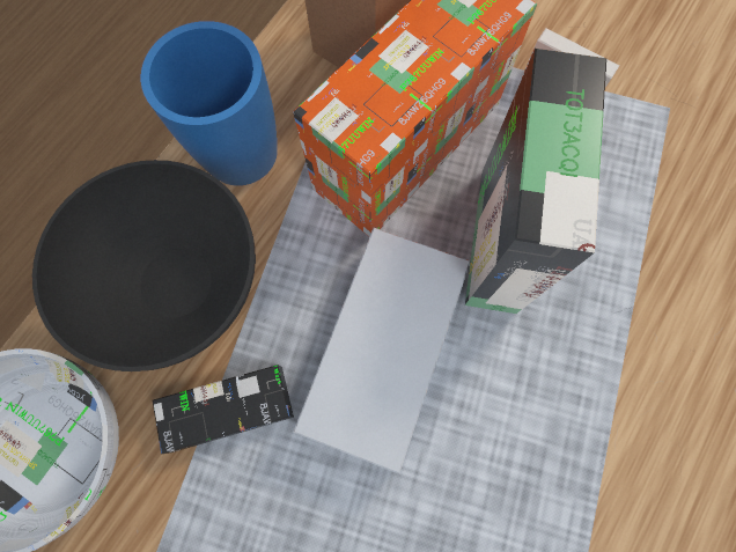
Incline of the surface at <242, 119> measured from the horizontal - 89 degrees
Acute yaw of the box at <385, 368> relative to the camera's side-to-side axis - 70 degrees
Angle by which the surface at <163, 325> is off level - 38 degrees
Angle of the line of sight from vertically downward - 16 degrees
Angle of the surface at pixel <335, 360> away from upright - 90 degrees
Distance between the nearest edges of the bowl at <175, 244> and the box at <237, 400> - 2 cm
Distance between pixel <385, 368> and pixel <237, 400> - 9 cm
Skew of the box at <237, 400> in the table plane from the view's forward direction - 76 degrees
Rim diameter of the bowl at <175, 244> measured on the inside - 12 cm
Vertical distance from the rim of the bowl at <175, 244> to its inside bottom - 5 cm
